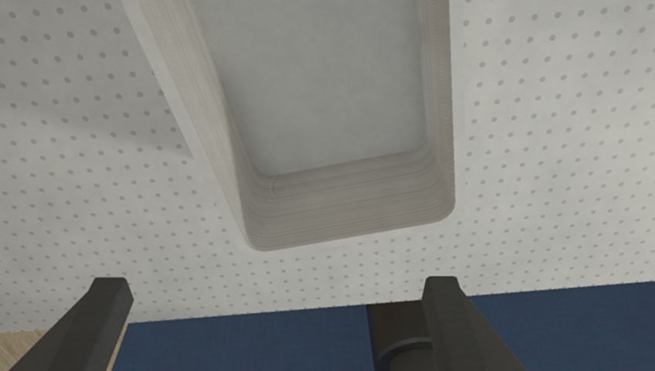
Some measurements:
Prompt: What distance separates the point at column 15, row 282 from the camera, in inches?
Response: 15.6 in.

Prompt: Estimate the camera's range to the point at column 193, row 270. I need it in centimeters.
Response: 39.5 cm.

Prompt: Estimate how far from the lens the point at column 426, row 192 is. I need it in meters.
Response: 0.283 m.

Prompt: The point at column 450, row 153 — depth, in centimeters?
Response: 24.1 cm.

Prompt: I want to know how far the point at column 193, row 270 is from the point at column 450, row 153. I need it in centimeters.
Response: 25.6 cm.

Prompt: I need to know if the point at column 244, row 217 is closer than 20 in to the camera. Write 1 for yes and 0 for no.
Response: 1

